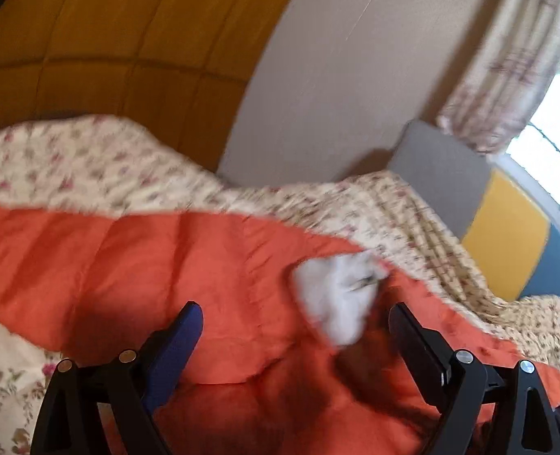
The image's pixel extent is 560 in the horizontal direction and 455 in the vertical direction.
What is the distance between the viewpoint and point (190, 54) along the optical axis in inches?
35.39

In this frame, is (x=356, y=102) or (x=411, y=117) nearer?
(x=411, y=117)

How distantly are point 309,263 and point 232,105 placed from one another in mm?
1433

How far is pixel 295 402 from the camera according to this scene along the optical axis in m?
0.123

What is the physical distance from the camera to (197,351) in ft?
0.441

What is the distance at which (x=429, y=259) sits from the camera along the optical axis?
2.471ft

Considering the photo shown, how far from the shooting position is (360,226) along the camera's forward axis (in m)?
0.527

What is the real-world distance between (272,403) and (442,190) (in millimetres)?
884

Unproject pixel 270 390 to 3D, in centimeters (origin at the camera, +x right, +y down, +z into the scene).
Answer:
(-0.7, 9.8, 12.9)

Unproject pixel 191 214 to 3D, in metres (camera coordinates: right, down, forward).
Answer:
(-0.088, -0.013, 0.239)

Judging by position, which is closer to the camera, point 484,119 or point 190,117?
point 484,119

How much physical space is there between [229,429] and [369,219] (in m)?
0.567

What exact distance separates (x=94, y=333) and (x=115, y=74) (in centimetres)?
100.6

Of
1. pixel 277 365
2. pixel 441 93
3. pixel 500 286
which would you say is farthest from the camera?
pixel 441 93

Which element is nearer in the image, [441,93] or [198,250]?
[198,250]

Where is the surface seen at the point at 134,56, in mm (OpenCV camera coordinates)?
(-580, -672, 689)

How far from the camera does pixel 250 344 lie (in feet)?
0.500

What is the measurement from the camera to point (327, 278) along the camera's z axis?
7.49 inches

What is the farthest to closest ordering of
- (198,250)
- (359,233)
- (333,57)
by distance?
(333,57), (359,233), (198,250)

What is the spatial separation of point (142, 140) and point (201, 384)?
1.597 ft

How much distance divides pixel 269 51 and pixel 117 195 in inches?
55.99

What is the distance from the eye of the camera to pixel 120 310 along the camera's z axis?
0.435ft

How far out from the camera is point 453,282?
2.298ft
